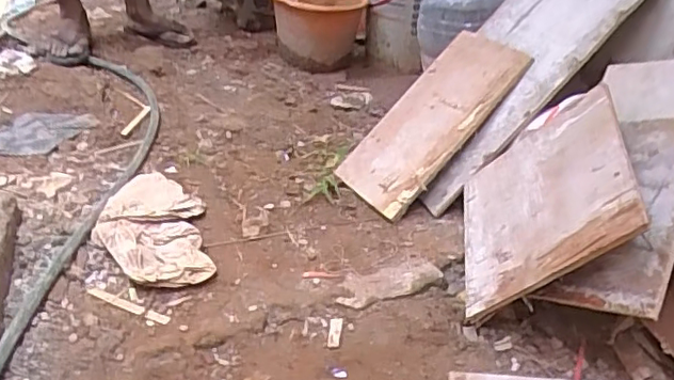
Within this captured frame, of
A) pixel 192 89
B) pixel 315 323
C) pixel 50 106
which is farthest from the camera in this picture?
pixel 192 89

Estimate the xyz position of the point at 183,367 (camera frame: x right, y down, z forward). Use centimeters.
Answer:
(-24.5, 28.4, 101.3)

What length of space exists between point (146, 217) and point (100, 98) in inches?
33.77

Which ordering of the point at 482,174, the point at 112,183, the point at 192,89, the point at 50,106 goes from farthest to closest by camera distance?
the point at 192,89 > the point at 50,106 > the point at 112,183 > the point at 482,174

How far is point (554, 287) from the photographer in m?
0.955

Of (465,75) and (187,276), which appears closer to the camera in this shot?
(187,276)

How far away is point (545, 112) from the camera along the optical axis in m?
1.223

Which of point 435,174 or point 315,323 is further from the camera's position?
point 435,174

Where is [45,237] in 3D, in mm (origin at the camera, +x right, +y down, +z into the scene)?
(-581, 95, 1263)

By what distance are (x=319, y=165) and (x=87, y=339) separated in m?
0.702

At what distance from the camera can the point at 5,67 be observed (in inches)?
80.21

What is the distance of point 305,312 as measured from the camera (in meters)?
1.093

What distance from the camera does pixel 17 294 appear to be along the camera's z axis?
111.1cm

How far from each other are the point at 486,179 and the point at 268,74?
1119mm

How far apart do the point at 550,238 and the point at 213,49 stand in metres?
1.647

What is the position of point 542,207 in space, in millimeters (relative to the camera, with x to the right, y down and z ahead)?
(330, 28, 1018)

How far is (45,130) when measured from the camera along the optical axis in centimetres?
170.1

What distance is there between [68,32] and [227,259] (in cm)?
140.1

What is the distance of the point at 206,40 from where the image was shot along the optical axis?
7.789 ft

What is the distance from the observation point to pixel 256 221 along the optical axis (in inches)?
52.26

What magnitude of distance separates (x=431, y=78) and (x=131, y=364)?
35.18 inches

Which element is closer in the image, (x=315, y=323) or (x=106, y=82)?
(x=315, y=323)

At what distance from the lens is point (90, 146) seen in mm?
1691
